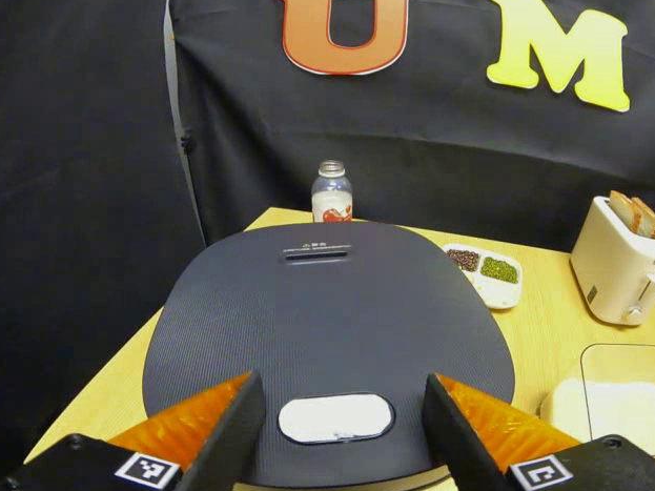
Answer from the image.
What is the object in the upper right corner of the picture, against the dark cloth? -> It is a yellow letter M.
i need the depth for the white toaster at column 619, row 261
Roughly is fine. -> The depth is 0.35 m.
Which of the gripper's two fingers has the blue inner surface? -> Neither; both are orange.
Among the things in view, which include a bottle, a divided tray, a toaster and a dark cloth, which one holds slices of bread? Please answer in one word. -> Toaster
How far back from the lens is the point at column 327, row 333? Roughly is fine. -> Estimated at 0.18 m.
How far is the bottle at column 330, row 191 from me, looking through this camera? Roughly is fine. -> 0.48 m.
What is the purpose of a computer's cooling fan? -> It moves air through the computer to carry heat away from its components.
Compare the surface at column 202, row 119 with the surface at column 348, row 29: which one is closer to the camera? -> The surface at column 348, row 29 sits closer.
